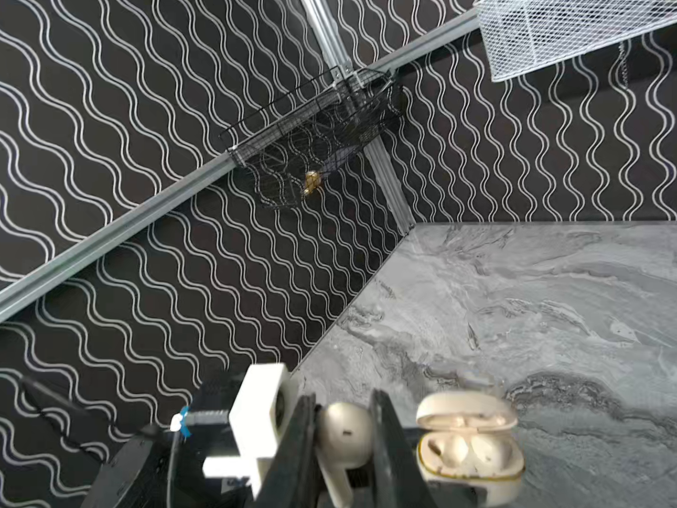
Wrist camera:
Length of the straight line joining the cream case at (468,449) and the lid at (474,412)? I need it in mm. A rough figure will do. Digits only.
17

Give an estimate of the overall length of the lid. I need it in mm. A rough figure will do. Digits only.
51

